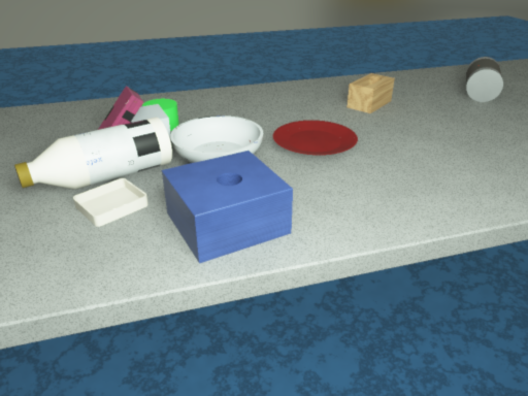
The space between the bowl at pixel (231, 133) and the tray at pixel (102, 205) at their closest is 8.0 cm.
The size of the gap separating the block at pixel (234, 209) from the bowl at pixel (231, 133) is 4.5 cm.
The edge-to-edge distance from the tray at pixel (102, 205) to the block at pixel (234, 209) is 3.2 cm.
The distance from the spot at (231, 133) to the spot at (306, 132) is 12.4 cm.
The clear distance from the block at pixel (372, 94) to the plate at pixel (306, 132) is 9.6 cm.
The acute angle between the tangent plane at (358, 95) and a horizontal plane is 90°.
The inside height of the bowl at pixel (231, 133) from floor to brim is 3.2 cm.
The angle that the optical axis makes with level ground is 32°.
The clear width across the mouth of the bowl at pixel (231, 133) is 12.3 cm.
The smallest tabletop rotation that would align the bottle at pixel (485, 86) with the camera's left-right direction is 70°.
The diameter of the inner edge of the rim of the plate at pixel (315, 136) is 12.3 cm.
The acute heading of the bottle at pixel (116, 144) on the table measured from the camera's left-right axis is 34°.
